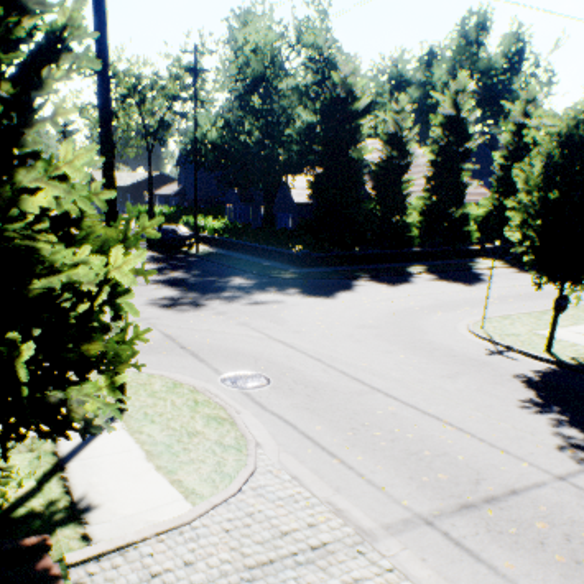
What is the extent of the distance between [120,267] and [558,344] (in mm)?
13900

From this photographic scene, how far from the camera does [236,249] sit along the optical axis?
36.2 meters

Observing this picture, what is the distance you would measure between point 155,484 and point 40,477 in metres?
1.69

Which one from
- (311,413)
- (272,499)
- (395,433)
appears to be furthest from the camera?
(311,413)

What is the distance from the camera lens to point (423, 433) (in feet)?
30.8

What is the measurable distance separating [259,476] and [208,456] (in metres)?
0.90

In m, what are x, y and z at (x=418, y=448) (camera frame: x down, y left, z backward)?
(2.65, -2.09, -8.80)

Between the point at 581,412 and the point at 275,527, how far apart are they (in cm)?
749

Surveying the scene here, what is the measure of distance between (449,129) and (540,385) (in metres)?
26.1

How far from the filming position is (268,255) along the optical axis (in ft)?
107

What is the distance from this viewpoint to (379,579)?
18.1ft

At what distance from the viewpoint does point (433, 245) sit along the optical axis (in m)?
36.6

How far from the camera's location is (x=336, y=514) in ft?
22.0

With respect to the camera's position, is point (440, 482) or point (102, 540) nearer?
point (102, 540)

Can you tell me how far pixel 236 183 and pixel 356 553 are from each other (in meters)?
29.8

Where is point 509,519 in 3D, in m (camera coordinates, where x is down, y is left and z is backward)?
(3.01, -2.83, -6.92)

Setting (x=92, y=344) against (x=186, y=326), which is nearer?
(x=92, y=344)

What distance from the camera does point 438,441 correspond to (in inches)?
358

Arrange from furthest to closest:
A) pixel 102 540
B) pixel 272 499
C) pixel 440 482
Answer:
pixel 440 482
pixel 272 499
pixel 102 540

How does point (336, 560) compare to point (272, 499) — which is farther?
point (272, 499)

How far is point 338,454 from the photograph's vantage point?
8371 mm

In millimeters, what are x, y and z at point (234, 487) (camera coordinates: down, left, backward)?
(2750, 808, -7025)

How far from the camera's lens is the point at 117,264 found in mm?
5242
